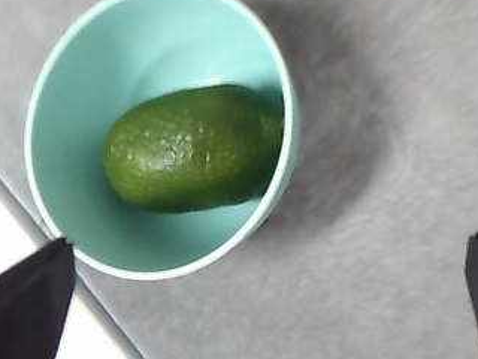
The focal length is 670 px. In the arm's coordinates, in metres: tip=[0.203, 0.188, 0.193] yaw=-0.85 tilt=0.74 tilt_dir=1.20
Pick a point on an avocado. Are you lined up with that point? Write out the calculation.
Avocado: at (191, 148)
Spot straight below the gripper: (428, 272)
Error right in the picture ≈ -0.079 m
Error up in the picture ≈ 0.046 m
Picture right, in the arm's axes = (cos(yaw), sin(yaw)) = (cos(-0.85), sin(-0.85)) = (0.660, -0.751)
Picture up, in the arm's axes = (-sin(yaw), cos(yaw)) = (0.751, 0.660)
Move = error right × picture right + error up × picture up = -0.079 × (0.660, -0.751) + 0.046 × (0.751, 0.660) = (-0.018, 0.090) m
New position = tip + move = (0.203, 0.188) + (-0.018, 0.090) = (0.185, 0.278) m
Length of the move = √((-0.018)² + 0.090²) = 0.092 m
Lined up (within 0.02 m)? 0.092 ≥ 0.02, so no
